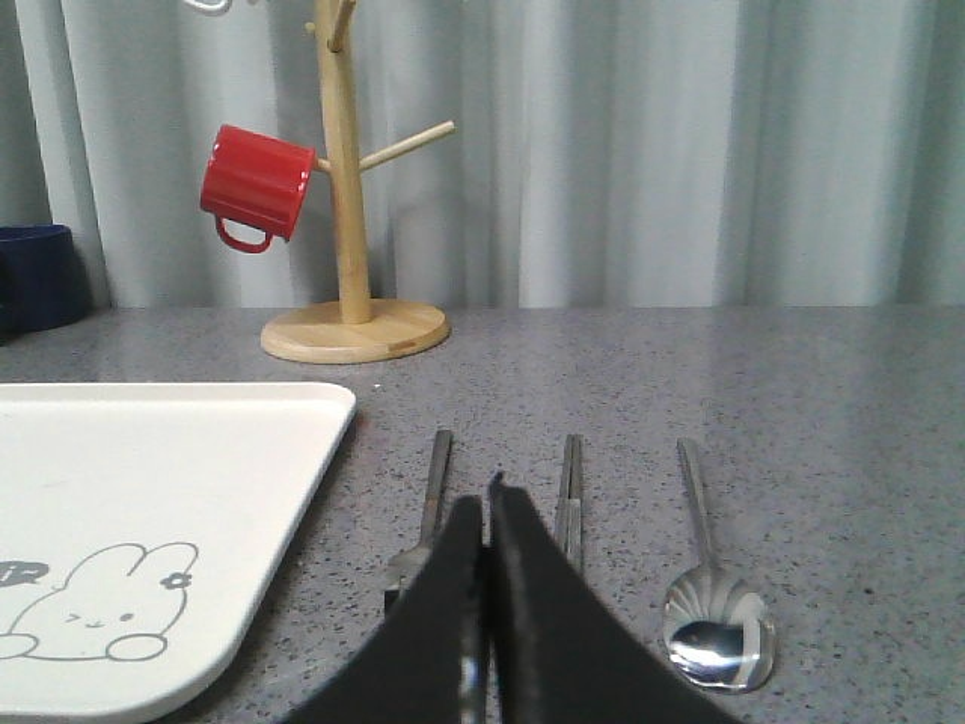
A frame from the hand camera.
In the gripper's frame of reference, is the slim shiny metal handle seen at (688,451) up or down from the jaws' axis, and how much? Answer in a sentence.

The gripper's vertical error to the slim shiny metal handle seen at (688,451), expressed in its own frame, is 4.7 inches down.

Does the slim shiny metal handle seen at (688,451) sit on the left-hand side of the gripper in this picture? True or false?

False

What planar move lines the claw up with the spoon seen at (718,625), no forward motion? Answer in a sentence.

Pointing the fingers straight at the spoon seen at (718,625) calls for a shift of 3.1 inches to the right and 4.3 inches down.

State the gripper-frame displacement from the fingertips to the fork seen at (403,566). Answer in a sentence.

Your fingertips get to the fork seen at (403,566) if you move the hand 1.3 inches to the left, 4.6 inches down and 5.9 inches forward.

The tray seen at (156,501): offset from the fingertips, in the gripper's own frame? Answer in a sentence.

The fingertips will meet the tray seen at (156,501) after a gripper-frame move of 6.2 inches to the left, 4.9 inches down and 8.1 inches forward.

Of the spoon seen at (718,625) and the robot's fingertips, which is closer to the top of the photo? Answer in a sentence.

The robot's fingertips are nearer the top of the photo than the spoon seen at (718,625).

